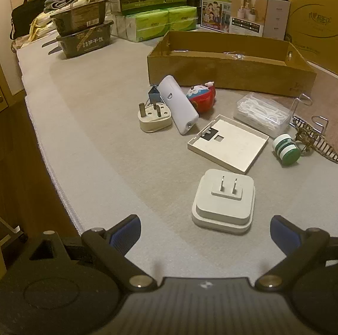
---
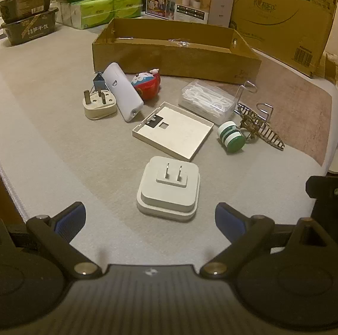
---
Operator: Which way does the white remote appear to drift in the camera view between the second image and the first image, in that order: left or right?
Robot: right
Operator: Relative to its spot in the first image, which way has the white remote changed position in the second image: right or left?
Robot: left
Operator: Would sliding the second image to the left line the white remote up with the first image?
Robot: no
